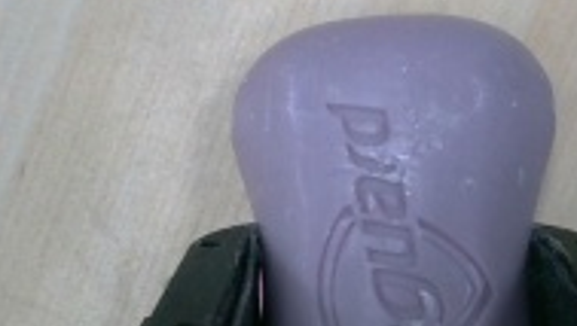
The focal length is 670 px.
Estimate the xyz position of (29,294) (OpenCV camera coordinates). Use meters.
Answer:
(-0.050, 0.026, 0.131)

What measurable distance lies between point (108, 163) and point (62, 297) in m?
0.03

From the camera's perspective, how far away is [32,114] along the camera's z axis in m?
0.13

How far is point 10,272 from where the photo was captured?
13.1cm

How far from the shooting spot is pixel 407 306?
0.08 m

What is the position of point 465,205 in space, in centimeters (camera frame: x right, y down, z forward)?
(2.1, 0.5, 7.8)

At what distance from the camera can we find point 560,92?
4.87 inches

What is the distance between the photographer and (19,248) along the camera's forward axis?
0.13m

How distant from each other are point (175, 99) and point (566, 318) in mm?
83

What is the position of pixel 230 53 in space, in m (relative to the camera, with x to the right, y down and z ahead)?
(-0.011, -0.021, 0.131)

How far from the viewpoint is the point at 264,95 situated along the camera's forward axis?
0.09m

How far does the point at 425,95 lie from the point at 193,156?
0.203 ft

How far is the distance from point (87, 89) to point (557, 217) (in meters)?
0.09

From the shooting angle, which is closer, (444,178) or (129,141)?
(444,178)

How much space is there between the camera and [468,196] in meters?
0.08

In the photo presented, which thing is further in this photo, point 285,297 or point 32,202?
point 32,202

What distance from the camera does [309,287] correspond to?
81 mm

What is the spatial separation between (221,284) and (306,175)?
0.056 feet

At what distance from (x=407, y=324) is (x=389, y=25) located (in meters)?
0.04

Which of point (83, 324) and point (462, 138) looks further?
point (83, 324)

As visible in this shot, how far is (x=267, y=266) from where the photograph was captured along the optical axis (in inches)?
3.46
